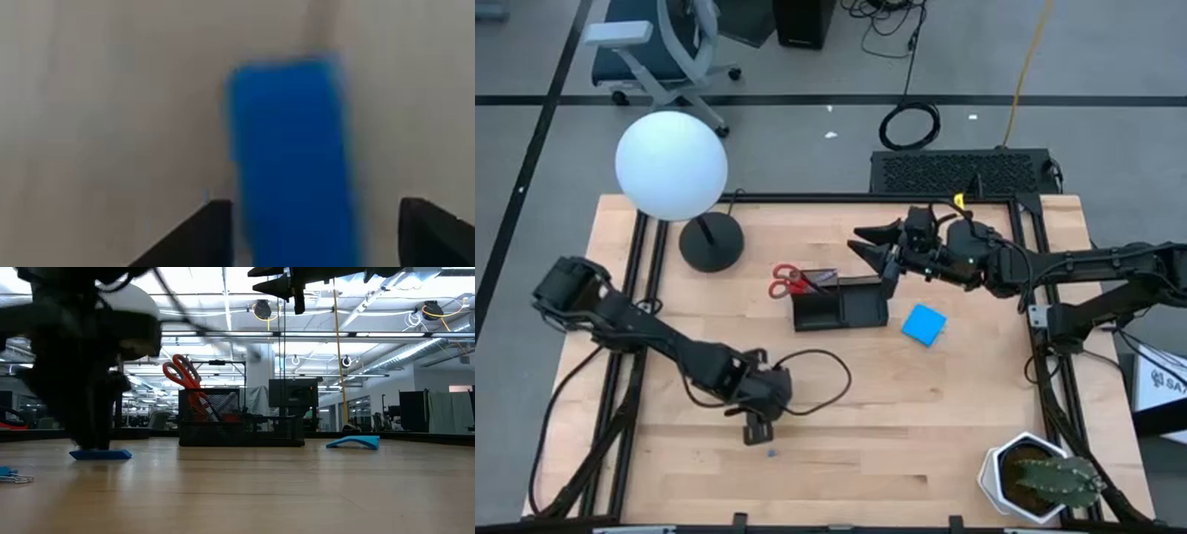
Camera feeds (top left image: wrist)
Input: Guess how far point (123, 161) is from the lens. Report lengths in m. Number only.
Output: 0.116
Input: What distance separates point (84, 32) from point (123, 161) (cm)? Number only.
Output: 2.6
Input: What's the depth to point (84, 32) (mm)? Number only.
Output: 114
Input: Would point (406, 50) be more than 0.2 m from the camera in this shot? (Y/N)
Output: N
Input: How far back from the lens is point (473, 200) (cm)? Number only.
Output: 12.0
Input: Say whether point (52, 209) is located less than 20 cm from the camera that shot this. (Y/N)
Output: Y
